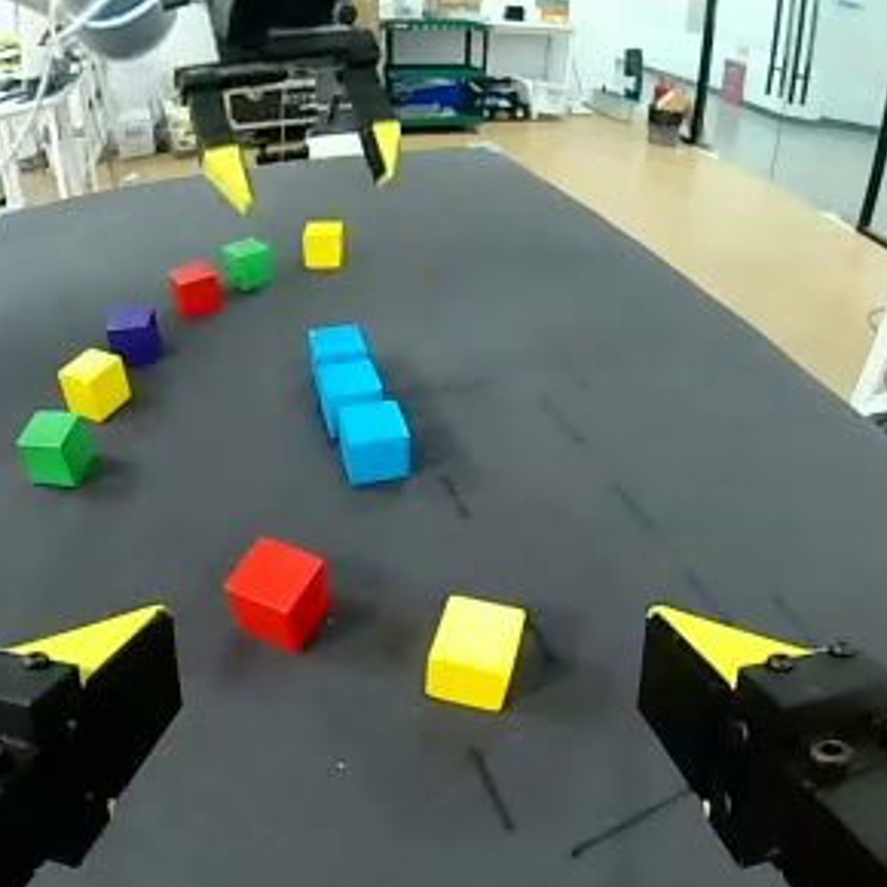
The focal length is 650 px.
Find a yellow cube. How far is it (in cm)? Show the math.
Location: (475, 646)
Endpoints: (433, 642), (514, 662)
Size in the image = √((514 - 433)² + (662 - 642)²) = 83 px
Actual size ≈ 2.9 cm
Distance = focal length · actual size / size in the image = 650 · 2.9 / 83 = 22.7 cm
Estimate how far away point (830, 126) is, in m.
3.027
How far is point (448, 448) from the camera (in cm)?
35.1
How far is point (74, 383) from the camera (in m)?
0.345
